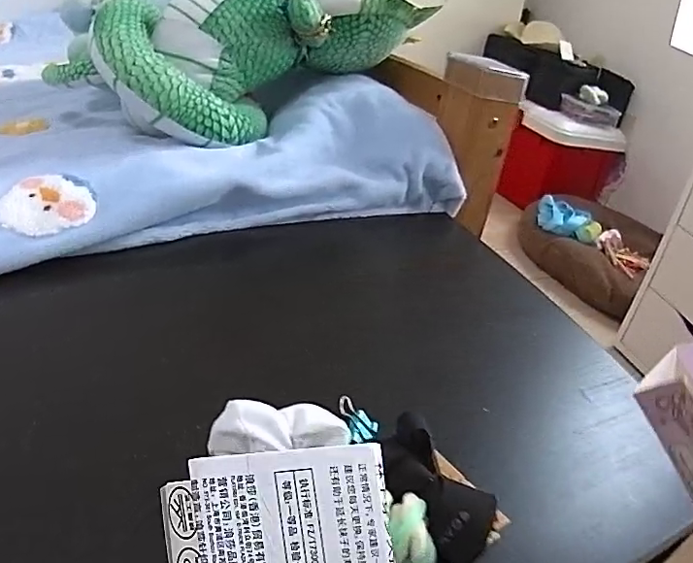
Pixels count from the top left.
Question: From the camera, how far is the spot at (676, 126)? Give it in m. Leave out the unit.
Answer: 1.54

Question: Let me know the depth of the spot at (456, 542). Give it in m. Leave out the unit.
Answer: 0.25

Question: How far does the camera sit from the spot at (691, 161)? Give it in m. Leave out the unit.
Answer: 1.52

Question: Depth to the spot at (552, 260), please. Give it in m. Leave out the unit.
Answer: 1.39

Question: Which one's further back, the spot at (395, 345) or the spot at (555, 101)?
Answer: spot at (555, 101)

Question: How far is the spot at (225, 312) from me, looking through this camera? Give it in m. Leave out the unit.
Answer: 0.41

Question: Taking depth into account, what's the distance between the spot at (552, 260) and the spot at (395, 345)? Give it in m. Leave out the unit.
Answer: 1.09

